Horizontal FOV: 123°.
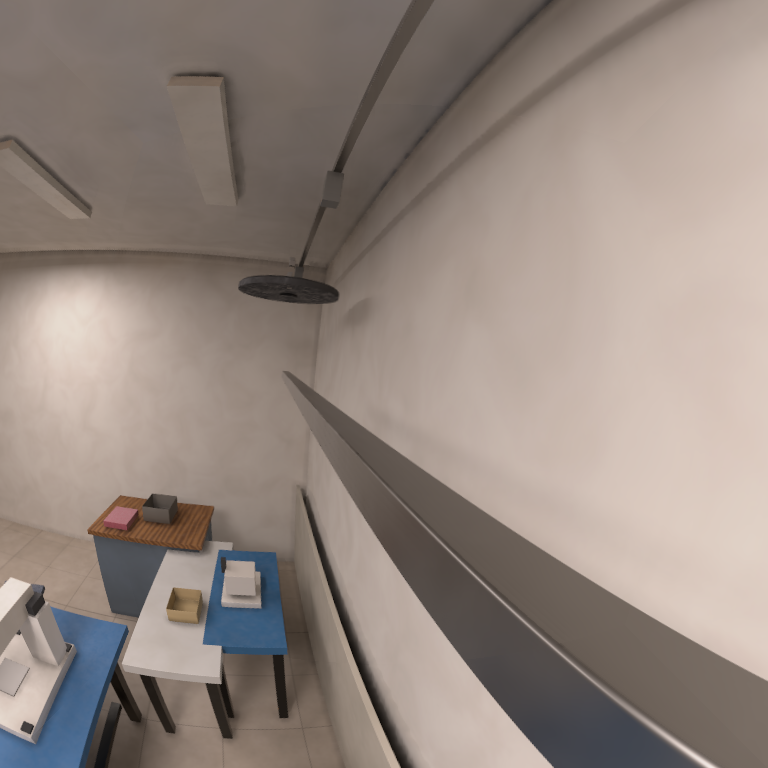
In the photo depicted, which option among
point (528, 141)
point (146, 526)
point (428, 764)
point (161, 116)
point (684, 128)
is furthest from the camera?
point (146, 526)

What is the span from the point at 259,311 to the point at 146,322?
3.878 feet

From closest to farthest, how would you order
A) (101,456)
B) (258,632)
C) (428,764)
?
(428,764) → (258,632) → (101,456)

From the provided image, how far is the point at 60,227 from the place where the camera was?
194.2cm

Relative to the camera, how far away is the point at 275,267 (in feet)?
10.87

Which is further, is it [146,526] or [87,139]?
[146,526]

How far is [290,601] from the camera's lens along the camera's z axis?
2830mm

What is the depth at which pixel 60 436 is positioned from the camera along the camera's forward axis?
2666 millimetres

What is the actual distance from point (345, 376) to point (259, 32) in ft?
5.92

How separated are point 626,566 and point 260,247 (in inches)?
127.23

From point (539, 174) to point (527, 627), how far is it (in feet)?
2.54

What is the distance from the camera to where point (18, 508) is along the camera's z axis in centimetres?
244.0

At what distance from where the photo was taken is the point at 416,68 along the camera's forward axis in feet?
2.67

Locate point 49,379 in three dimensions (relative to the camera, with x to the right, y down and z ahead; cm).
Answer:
(-353.6, -4.8, 259.1)

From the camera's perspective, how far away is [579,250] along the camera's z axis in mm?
508

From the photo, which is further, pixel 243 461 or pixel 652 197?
pixel 243 461

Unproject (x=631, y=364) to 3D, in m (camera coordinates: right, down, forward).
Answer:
(0.343, -0.027, 0.412)

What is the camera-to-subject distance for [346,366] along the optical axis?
2135mm

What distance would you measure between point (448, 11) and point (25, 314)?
4.48m

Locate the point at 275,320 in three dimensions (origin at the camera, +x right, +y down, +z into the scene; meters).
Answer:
(-1.066, -0.624, 3.357)

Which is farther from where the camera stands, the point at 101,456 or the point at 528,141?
the point at 101,456

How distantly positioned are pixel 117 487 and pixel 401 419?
347.1 centimetres

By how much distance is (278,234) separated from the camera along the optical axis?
99.75 inches
